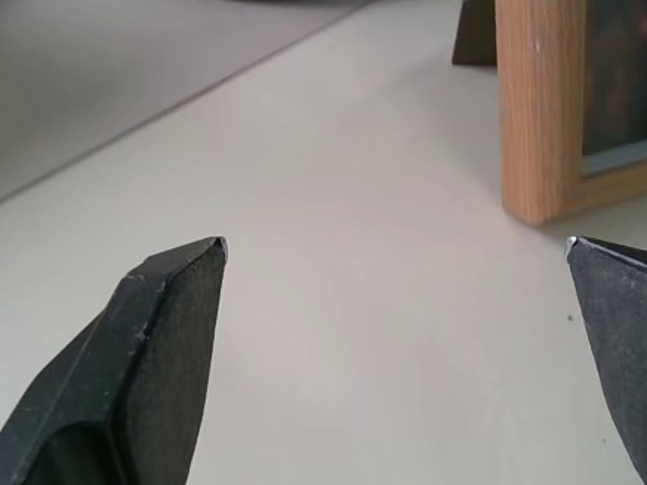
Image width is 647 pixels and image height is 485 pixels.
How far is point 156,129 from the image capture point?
10.35 inches

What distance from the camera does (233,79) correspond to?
0.281 metres

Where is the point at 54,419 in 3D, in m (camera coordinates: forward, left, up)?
(0.061, 0.028, -0.018)

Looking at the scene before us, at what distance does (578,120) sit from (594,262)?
4.52 inches

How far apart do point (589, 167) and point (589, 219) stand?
0.026 meters

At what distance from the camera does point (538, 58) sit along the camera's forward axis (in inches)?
7.01

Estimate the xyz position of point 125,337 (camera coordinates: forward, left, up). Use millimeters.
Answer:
(69, 23, -11)

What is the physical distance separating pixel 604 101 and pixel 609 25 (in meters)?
0.025

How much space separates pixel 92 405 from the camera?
2.44 inches

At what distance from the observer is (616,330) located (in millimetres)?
86

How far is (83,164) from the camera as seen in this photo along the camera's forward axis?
0.823 ft

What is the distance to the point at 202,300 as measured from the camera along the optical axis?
90 millimetres

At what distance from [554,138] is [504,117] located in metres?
0.019

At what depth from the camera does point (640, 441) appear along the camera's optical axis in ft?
0.256

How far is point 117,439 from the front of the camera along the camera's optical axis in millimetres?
62

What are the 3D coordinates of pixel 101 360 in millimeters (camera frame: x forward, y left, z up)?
(66, 25, -13)

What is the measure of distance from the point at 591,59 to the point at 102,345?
0.583 ft
